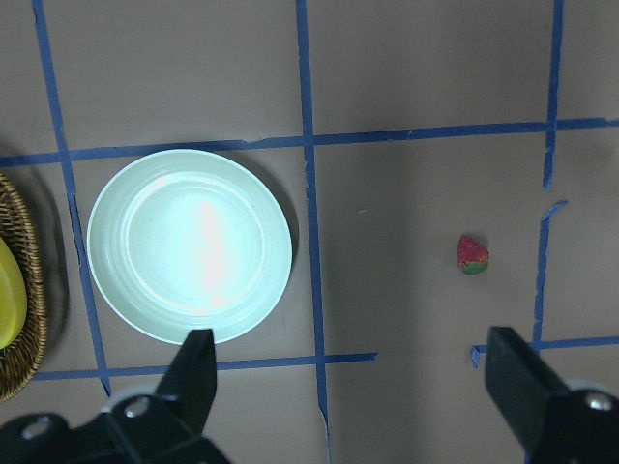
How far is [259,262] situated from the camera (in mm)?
459

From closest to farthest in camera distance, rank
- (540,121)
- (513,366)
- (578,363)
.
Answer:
(513,366), (540,121), (578,363)

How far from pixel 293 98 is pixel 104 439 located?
1.242 feet

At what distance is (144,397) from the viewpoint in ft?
0.339

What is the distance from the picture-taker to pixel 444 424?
0.520 m

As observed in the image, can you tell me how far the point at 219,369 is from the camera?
0.495 meters

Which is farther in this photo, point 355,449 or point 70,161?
point 355,449

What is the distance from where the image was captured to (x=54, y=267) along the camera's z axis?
0.463 metres

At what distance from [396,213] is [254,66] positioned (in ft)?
0.648

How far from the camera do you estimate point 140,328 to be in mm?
459

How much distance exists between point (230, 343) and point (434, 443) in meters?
0.265

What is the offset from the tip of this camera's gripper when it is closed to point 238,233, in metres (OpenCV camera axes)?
(-0.091, -0.036, 0.294)

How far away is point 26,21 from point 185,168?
19.2 centimetres

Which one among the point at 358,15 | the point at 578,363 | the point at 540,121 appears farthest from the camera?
the point at 578,363

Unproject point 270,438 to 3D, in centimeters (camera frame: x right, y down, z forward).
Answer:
(-5.4, 23.9, 51.8)

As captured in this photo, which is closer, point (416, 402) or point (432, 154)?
point (432, 154)

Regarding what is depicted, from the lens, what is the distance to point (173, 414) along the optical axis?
0.106 meters

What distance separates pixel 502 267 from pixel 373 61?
249 mm

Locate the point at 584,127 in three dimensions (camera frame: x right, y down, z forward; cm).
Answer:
(26.4, -10.2, 44.5)

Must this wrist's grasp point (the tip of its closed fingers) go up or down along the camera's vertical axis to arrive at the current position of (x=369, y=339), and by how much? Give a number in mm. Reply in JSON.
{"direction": "down", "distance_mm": 80}

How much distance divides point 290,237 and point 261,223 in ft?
0.110

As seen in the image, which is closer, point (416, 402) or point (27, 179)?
point (27, 179)

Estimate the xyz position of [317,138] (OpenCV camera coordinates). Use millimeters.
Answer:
(0, -89, 440)

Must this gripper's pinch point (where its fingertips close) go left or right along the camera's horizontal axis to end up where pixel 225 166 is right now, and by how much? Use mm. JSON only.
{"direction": "left", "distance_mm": 98}

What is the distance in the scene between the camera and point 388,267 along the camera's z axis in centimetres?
47.3

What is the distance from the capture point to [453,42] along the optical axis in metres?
0.423

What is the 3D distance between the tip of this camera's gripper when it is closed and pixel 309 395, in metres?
0.377
